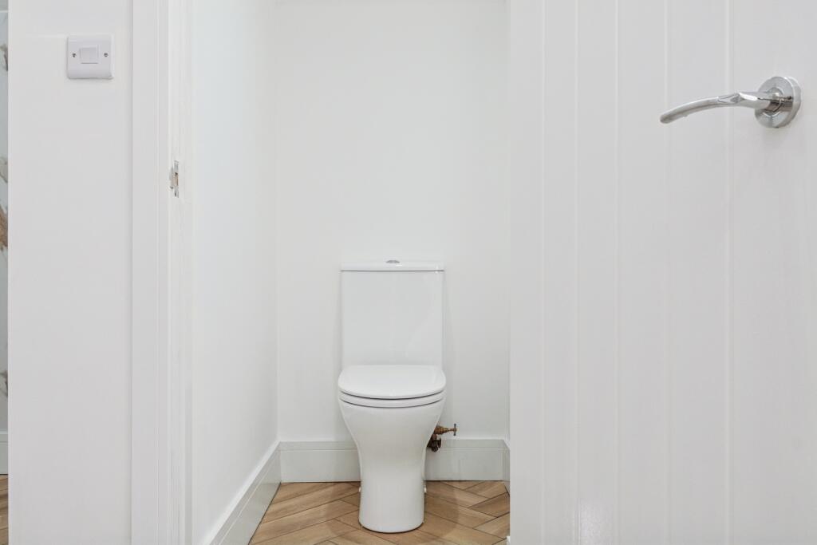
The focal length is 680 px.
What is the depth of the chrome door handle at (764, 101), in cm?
75.7
